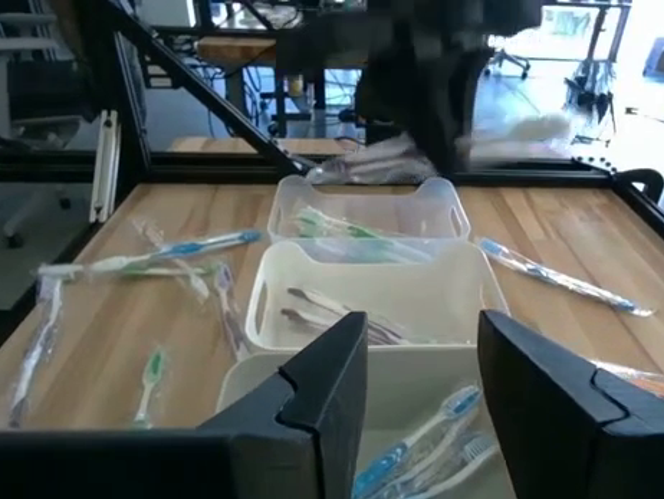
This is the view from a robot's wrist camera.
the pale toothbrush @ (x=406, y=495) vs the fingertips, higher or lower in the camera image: lower
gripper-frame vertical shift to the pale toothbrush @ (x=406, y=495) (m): 0.183 down
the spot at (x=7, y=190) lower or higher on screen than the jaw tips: higher
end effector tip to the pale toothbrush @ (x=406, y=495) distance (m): 0.220
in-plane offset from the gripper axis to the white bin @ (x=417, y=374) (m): 0.009 right, then 0.136 down
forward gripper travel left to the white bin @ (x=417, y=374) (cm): 17.9
